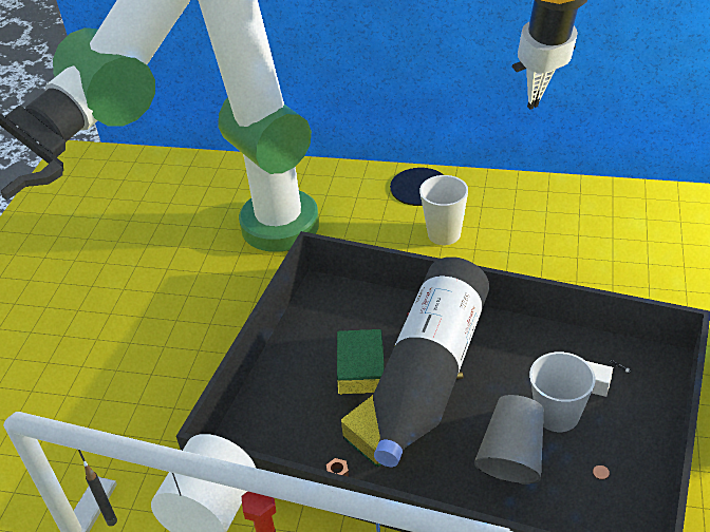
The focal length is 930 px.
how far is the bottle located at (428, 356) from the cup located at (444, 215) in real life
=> 0.35 meters
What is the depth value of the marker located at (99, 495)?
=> 1.03 meters
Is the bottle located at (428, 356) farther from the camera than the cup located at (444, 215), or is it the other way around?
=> the cup
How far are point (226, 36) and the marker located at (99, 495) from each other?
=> 0.61 meters
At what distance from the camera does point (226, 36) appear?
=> 1.25 meters
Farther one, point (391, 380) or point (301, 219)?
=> point (301, 219)
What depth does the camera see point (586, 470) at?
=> 1.15 meters
